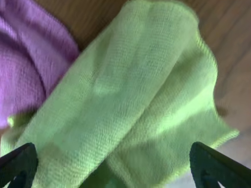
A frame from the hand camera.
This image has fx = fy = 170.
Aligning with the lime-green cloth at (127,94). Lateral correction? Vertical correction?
It needs 0.4 inches to the right and 0.9 inches up.
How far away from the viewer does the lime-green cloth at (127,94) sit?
The lime-green cloth at (127,94) sits about 4.4 inches away.
